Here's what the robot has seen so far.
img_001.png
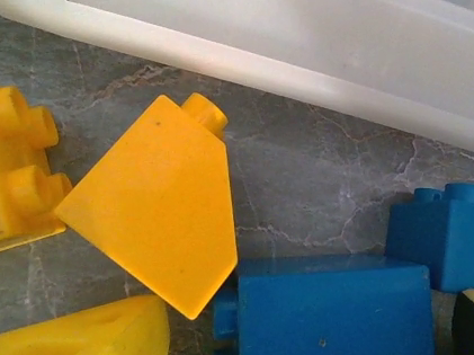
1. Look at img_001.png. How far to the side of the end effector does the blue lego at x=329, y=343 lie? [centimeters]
0.4 right
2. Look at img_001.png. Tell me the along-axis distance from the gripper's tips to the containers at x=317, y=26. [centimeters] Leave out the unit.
1.8
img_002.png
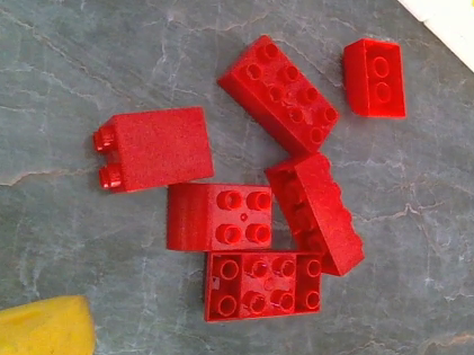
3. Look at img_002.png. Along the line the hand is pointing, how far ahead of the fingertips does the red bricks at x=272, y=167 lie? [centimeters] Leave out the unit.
14.5
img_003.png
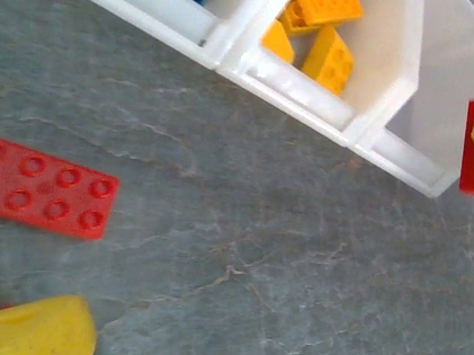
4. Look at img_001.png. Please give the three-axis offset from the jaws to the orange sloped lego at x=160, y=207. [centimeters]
2.7 left, 2.8 up and 0.1 back
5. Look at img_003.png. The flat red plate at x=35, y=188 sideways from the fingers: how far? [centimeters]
12.3 left
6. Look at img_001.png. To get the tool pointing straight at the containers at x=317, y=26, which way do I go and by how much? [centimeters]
0.2 right and 5.7 up
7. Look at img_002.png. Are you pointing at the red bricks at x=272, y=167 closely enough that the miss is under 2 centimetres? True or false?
false
